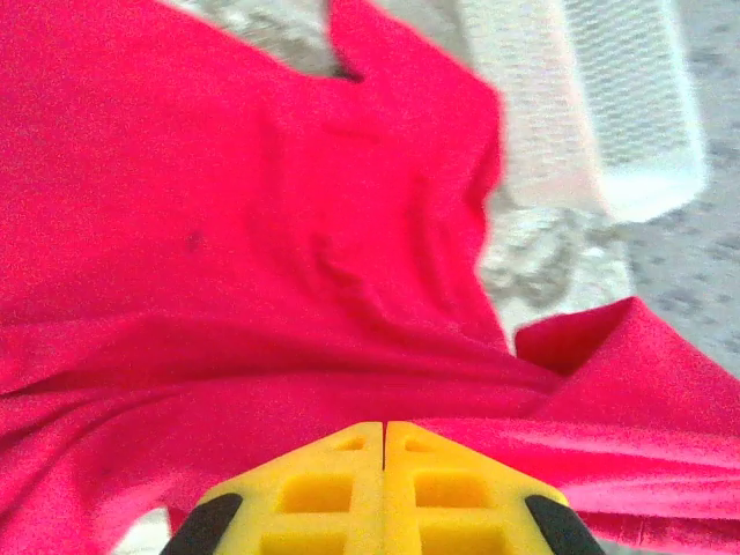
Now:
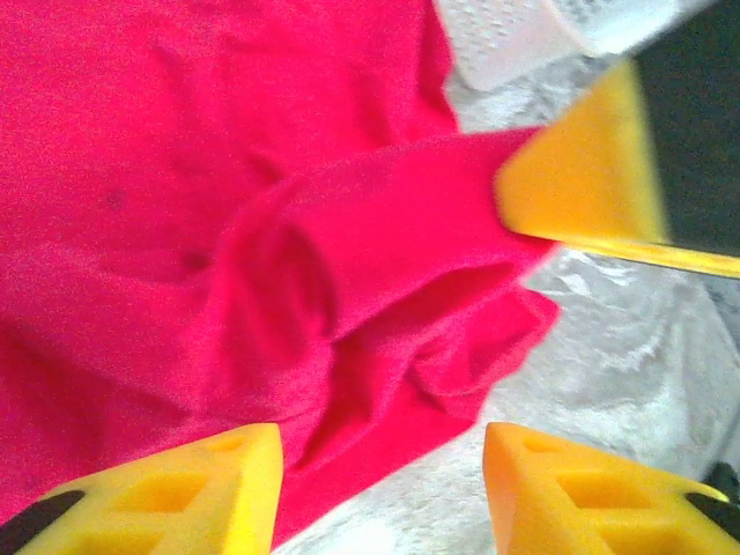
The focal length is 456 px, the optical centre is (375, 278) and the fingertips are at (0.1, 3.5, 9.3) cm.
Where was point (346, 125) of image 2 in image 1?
[392, 212]
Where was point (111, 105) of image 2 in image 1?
[212, 160]
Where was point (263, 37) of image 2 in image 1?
[353, 125]
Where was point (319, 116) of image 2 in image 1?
[373, 200]
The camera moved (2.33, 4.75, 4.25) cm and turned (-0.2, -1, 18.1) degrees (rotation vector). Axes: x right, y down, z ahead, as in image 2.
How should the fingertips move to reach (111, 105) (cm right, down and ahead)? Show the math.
In image 1: (212, 160)
Lens distortion: small
With the camera's turn undone = (212, 160) rotated by (0.2, 1, -18.1) degrees = (192, 214)
Parallax in y = 214 - 105 = 109 px
Pixels from centre = 214 - 278 = -64 px
Depth = (focal length * move down - pixels from centre * move ahead) / parallax = (456 * 4.75 - (-64) * 4.25) / 109 = (2166 - (-272)) / 109 = 2438 / 109 = 22.4 cm
Right of the camera ≈ -13.2 cm
Down from the camera ≈ -8.6 cm
Offset = (right, down, depth) - fingertips = (-13.2, -8.6, 22.4) - (0.1, 3.5, 9.3) = (-13.3, -12.1, 13.1) cm
Would closing now pinch that exact spot? no
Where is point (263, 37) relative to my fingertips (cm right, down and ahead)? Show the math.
In image 1: (353, 125)
Lens distortion: small
With the camera's turn undone = (353, 125) rotated by (0.2, 1, -18.1) degrees = (314, 137)
Parallax in y = 137 - 37 = 100 px
Pixels from centre = 137 - 278 = -141 px
Depth = (focal length * move down - pixels from centre * move ahead) / parallax = (456 * 4.75 - (-141) * 4.25) / 100 = (2166 - (-599.25)) / 100 = 2765.25 / 100 = 27.7 cm
Right of the camera ≈ -6.9 cm
Down from the camera ≈ -14.8 cm
Offset = (right, down, depth) - fingertips = (-6.9, -14.8, 27.7) - (0.1, 3.5, 9.3) = (-7.0, -18.3, 18.4) cm
Would closing now pinch that exact spot? no
